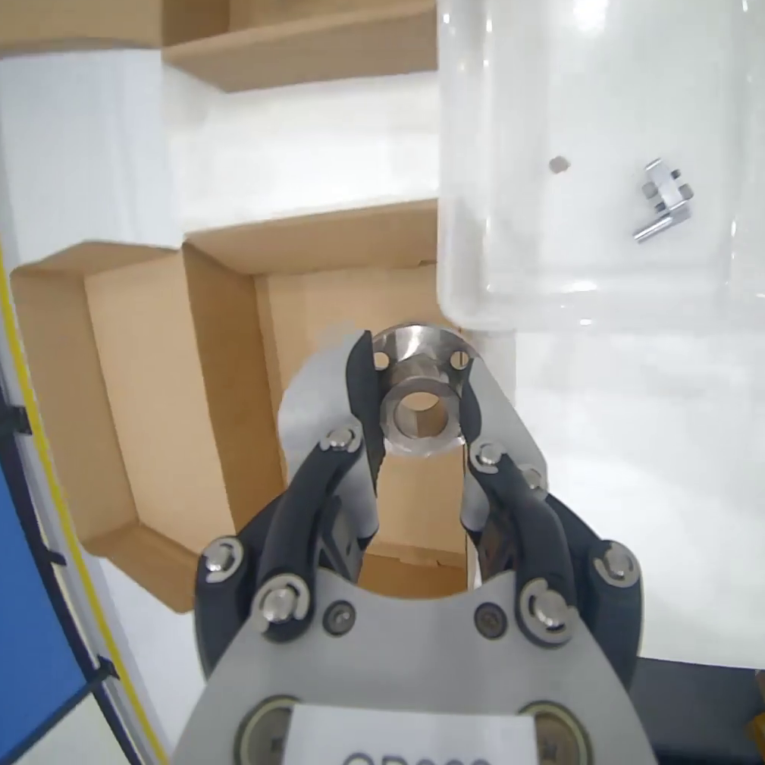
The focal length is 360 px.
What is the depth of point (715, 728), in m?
0.517
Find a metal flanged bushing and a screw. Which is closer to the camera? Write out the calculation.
Metal flanged bushing: pixel (421, 363), depth: about 13.5 cm
Screw: pixel (340, 616), depth: about 6.2 cm
Depths: 6.2 < 13.5
Answer: screw
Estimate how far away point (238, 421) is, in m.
0.334
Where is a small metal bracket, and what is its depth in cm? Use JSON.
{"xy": [671, 196], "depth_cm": 22.8}
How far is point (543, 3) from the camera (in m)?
0.230
